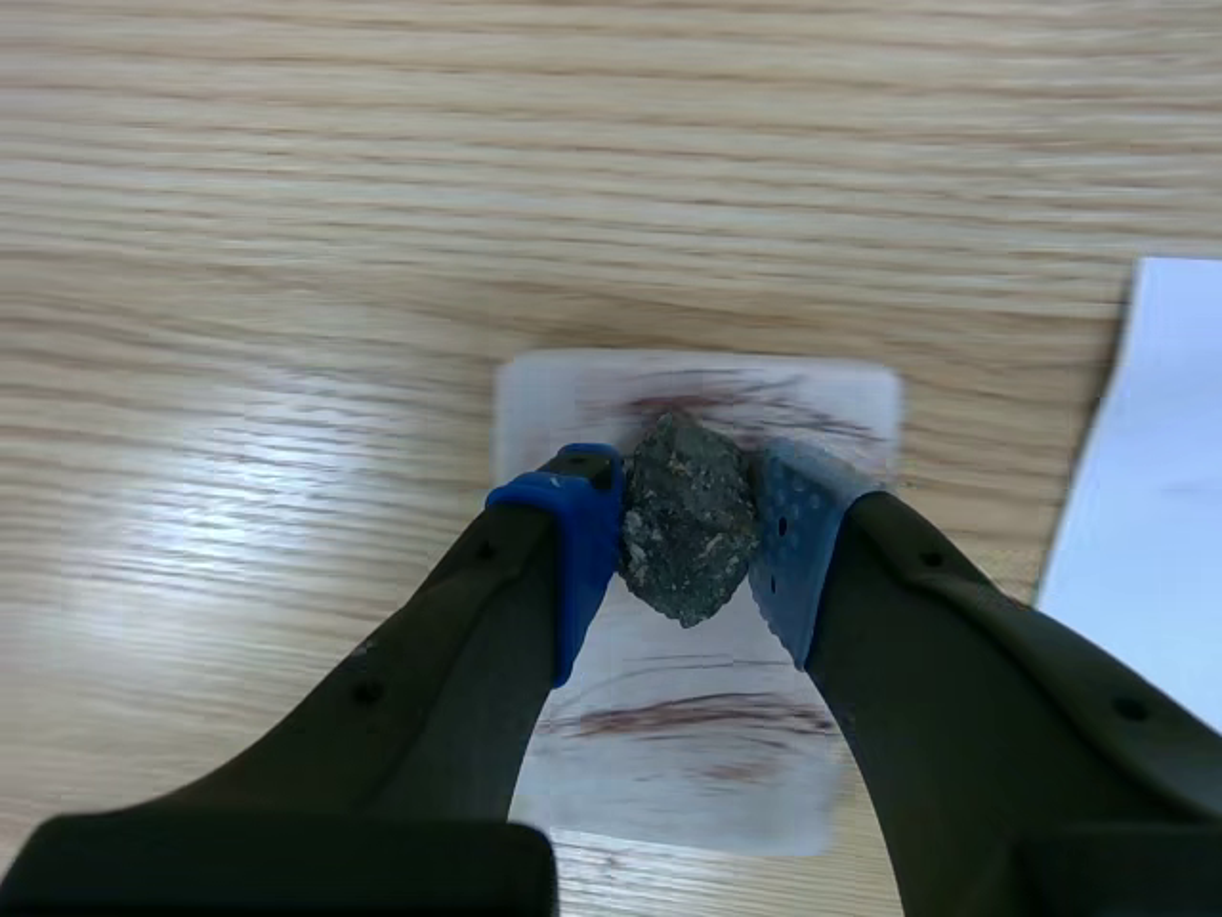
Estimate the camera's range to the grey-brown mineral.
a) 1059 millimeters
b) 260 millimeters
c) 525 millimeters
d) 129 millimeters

d

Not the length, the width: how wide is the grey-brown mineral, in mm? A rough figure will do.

23 millimeters

